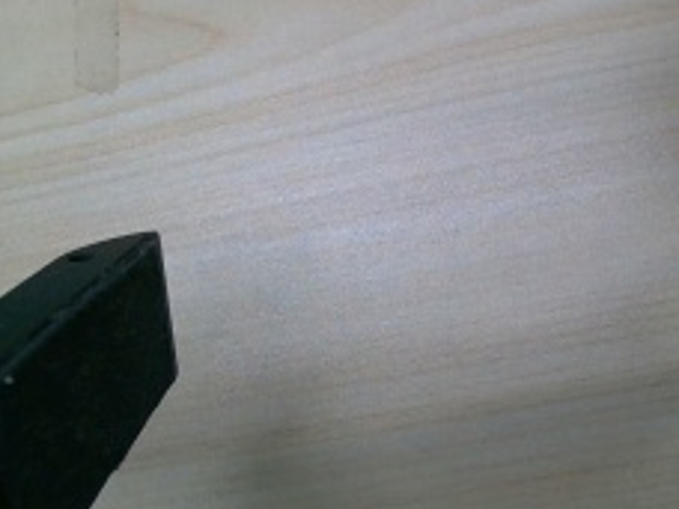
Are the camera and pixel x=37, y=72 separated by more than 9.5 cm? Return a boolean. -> True
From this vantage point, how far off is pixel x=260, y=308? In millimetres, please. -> Roughly 123 mm.
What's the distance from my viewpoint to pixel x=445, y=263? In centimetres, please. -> Maybe 12 cm.
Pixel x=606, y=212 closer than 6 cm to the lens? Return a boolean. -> False
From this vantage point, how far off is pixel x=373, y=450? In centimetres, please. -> Approximately 11 cm.
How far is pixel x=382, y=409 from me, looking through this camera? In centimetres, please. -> Pixel x=382, y=409 sits about 11 cm away.
